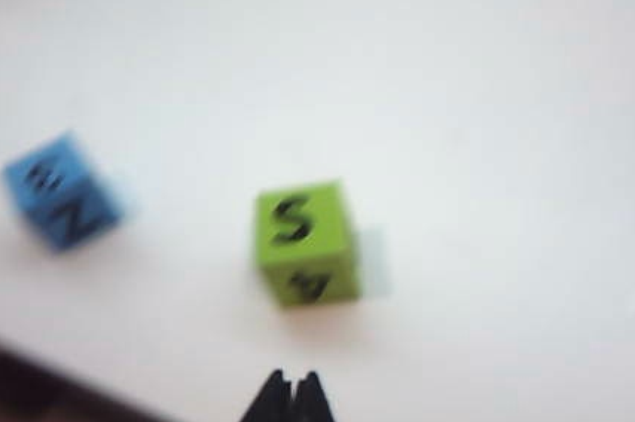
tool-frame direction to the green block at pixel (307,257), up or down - Down.
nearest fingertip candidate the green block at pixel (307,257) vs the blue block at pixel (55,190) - The green block.
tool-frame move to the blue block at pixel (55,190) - 19.0 cm to the left, 17.2 cm down, 28.4 cm forward.
